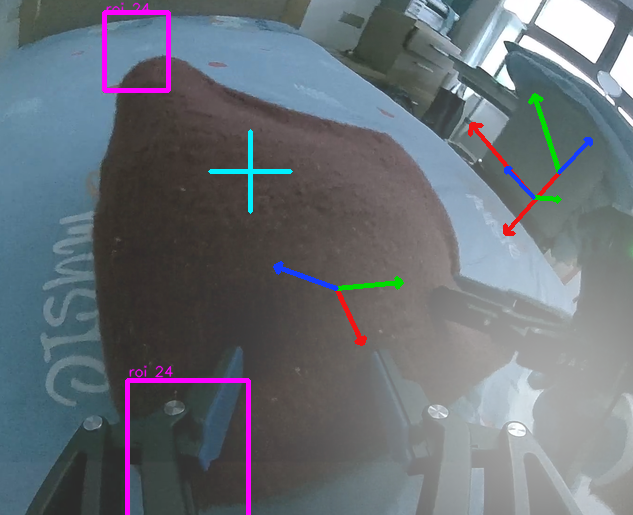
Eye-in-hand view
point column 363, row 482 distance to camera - 0.113 m
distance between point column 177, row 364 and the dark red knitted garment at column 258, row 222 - 0.065 m
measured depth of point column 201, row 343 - 0.101 m
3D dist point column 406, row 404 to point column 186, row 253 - 0.095 m
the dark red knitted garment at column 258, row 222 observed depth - 0.113 m
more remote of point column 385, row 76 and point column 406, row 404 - point column 385, row 76
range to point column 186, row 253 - 0.103 m
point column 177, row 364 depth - 0.095 m
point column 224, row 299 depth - 0.106 m
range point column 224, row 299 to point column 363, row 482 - 0.115 m
